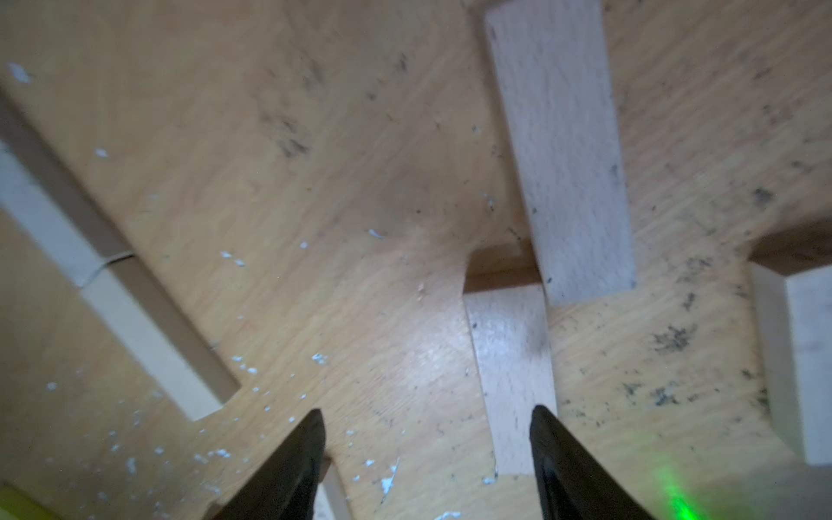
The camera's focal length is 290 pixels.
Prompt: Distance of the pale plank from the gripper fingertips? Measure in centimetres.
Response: approximately 4.2 cm

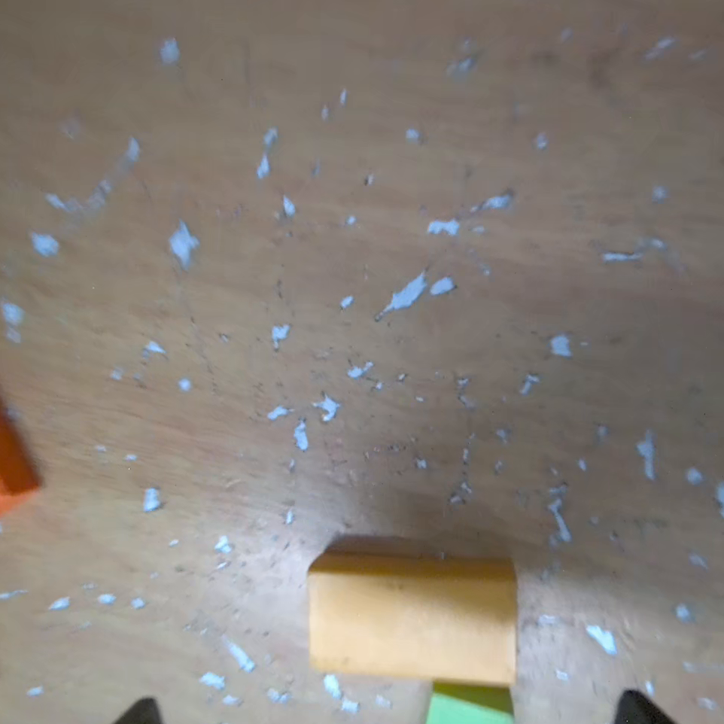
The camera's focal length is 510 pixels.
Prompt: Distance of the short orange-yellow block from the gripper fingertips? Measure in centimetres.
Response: approximately 4.8 cm

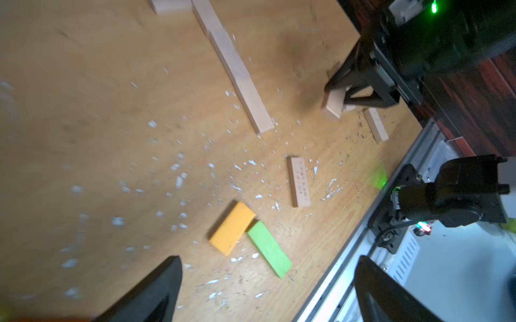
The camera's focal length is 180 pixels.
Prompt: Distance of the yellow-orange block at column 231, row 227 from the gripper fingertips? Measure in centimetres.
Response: approximately 14.7 cm

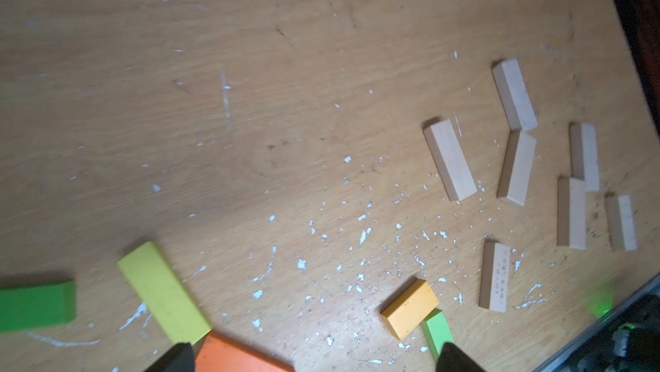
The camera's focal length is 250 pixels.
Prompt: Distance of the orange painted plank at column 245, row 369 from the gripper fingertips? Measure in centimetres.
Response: approximately 15.9 cm

